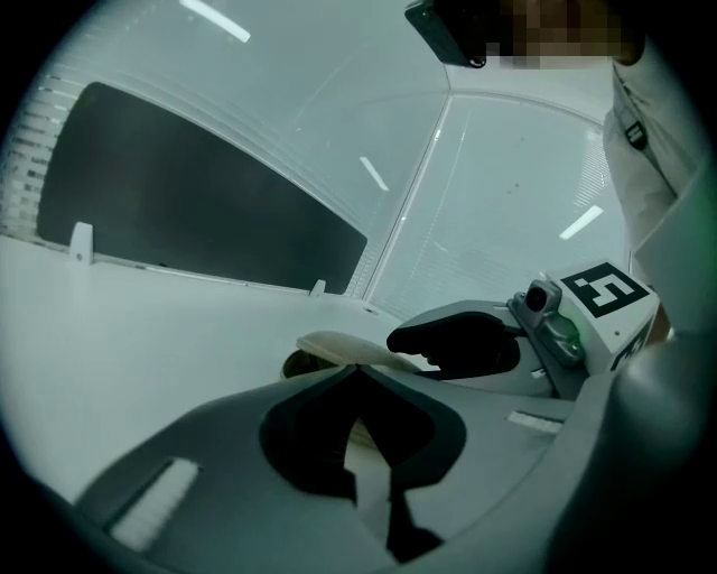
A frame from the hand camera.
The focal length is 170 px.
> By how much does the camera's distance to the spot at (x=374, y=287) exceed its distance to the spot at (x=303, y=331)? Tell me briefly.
19.4 inches behind.
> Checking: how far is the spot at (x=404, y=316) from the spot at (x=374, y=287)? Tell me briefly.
About 7.6 inches apart.
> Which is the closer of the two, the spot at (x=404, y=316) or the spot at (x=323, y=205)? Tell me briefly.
The spot at (x=323, y=205), by the look of it.
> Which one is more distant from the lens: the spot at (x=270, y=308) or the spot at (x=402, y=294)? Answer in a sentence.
It's the spot at (x=402, y=294).
